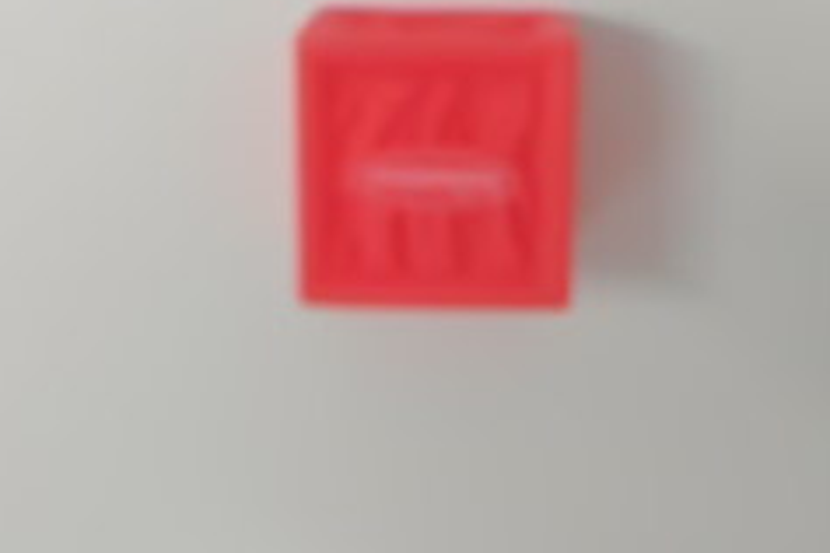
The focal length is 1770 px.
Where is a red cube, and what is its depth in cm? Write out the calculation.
Position in the image: (436, 117)
Endpoints: (302, 159), (572, 159)
Size in pixels = 572 − 302 = 270 px
Real size ≈ 5.2 cm
Distance from the camera = focal length × real size ÷ size in pixels = 1770 × 5.2 ÷ 270 = 34.1 cm
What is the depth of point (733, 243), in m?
0.395
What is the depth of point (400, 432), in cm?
40.6
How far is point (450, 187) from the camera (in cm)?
34.1
